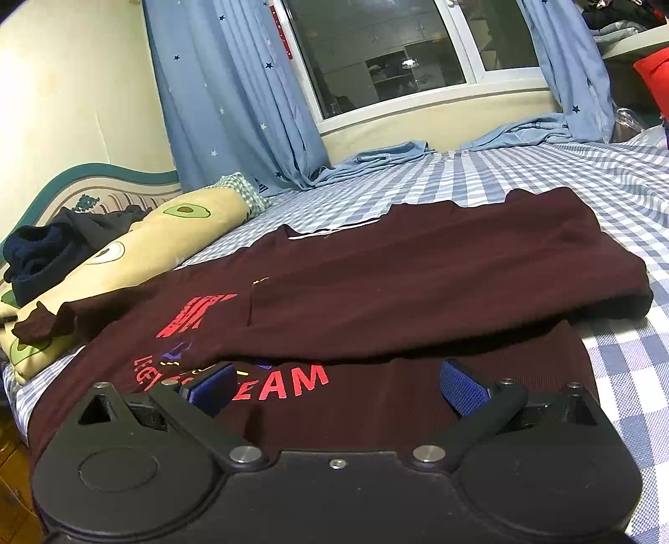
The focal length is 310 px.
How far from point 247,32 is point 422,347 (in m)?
1.620

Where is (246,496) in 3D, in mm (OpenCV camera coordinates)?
(-16, 36, 44)

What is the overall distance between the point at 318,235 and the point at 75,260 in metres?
0.762

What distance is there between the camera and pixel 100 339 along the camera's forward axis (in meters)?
0.361

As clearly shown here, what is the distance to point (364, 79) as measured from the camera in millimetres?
1338

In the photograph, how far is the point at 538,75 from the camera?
954 mm

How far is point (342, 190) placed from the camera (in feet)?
3.213

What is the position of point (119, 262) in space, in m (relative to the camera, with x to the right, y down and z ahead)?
(-0.514, -0.062, 0.601)

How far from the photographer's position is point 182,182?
1665 mm

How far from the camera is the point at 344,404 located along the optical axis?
153mm

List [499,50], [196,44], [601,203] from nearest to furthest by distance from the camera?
1. [601,203]
2. [499,50]
3. [196,44]

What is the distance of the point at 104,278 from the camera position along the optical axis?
554mm

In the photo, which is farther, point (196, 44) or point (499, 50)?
point (196, 44)

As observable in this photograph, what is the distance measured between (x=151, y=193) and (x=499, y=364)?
1853 millimetres

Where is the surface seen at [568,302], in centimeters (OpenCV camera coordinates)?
(12.4, 0.7, 13.5)

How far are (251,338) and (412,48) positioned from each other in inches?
63.70

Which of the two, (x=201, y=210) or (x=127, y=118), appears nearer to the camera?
(x=201, y=210)

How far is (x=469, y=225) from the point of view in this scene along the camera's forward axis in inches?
10.97

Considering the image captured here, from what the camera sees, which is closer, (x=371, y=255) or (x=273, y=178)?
(x=371, y=255)

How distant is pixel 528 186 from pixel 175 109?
1915 mm

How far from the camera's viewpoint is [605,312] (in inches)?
5.37

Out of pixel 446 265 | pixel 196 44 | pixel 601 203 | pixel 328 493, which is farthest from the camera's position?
pixel 196 44

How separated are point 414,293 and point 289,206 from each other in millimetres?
872
